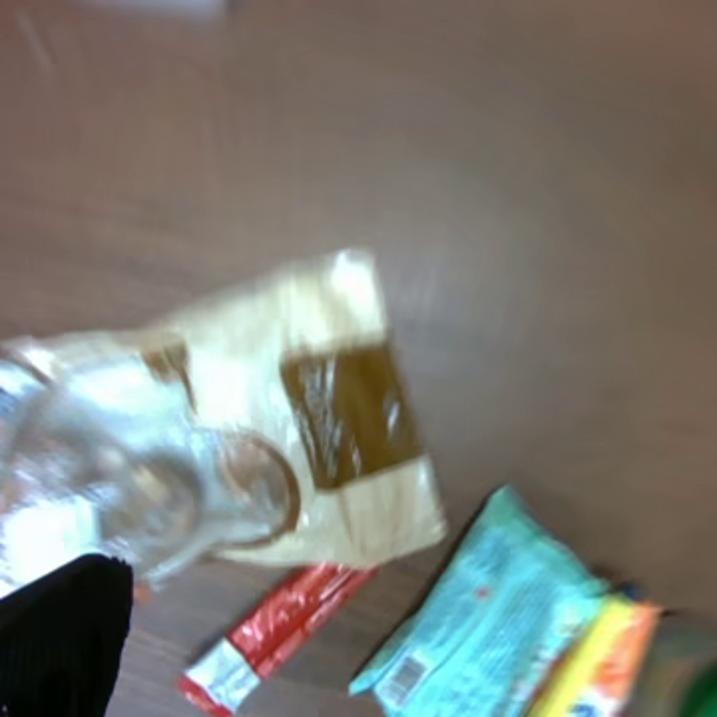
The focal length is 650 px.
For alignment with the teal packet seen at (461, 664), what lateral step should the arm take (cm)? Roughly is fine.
right: 1 cm

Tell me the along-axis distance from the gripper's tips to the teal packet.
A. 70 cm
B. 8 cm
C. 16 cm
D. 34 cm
C

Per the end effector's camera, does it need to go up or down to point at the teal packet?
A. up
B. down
B

